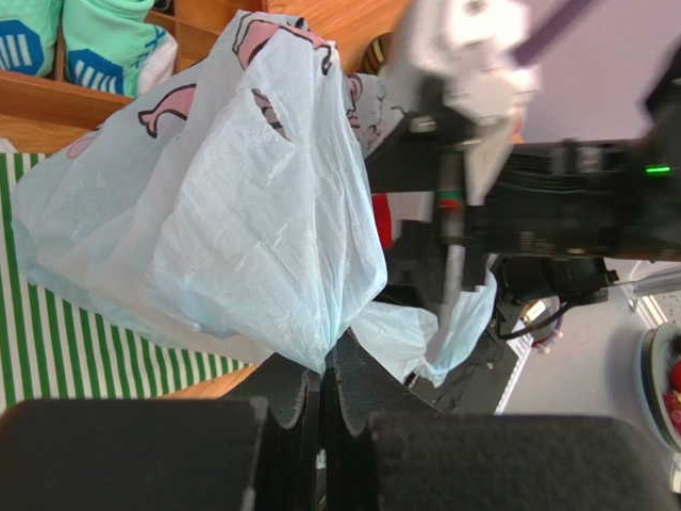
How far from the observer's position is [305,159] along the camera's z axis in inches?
4.68

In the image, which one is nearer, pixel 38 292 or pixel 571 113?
pixel 38 292

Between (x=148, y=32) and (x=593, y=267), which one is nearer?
(x=148, y=32)

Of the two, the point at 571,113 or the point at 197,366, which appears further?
the point at 571,113

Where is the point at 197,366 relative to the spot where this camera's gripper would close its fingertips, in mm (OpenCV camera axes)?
(-107, 68, 208)

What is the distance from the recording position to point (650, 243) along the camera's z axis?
198 mm

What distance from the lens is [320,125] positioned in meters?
0.126

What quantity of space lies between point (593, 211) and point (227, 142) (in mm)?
166

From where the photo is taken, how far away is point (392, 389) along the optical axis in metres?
0.084

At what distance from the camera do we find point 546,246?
21.8 cm

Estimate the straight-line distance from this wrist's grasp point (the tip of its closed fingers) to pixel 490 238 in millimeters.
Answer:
110

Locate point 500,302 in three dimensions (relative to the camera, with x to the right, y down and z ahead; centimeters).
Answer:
(20.5, 6.1, 59.4)

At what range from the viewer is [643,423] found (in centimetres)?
74.3

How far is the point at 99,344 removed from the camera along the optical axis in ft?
1.047

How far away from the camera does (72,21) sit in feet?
0.992

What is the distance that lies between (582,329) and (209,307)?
0.732 meters

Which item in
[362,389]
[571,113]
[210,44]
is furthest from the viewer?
[571,113]

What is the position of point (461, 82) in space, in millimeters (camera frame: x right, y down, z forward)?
(41, -59, 157)

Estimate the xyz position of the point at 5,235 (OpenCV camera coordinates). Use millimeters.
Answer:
(-227, -13, 302)

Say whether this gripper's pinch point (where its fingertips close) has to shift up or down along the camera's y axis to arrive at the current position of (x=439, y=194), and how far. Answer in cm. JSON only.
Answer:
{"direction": "up", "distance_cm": 4.7}

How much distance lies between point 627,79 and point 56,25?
74.7 cm

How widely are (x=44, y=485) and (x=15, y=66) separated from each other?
1.216ft

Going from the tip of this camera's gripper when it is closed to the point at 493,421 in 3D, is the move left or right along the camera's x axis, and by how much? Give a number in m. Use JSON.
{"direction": "right", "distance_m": 0.017}

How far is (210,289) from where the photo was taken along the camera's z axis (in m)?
0.109

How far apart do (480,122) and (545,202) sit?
5.9 cm

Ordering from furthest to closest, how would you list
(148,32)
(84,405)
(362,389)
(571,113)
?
(571,113)
(148,32)
(362,389)
(84,405)

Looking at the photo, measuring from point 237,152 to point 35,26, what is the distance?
0.282 metres
